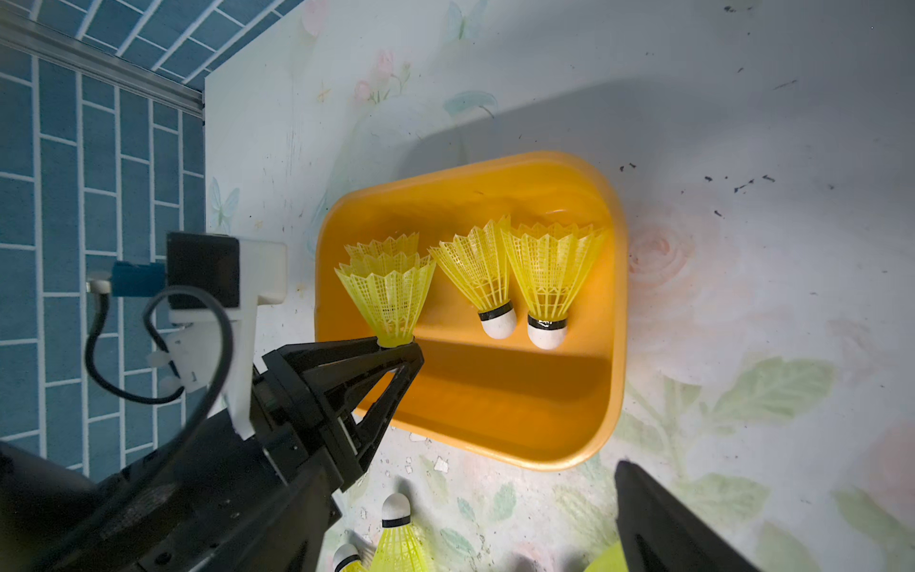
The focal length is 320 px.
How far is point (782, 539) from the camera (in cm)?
17.4
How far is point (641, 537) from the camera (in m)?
0.076
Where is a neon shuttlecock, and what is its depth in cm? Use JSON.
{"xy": [386, 280], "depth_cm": 20.0}
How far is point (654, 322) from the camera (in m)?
0.205
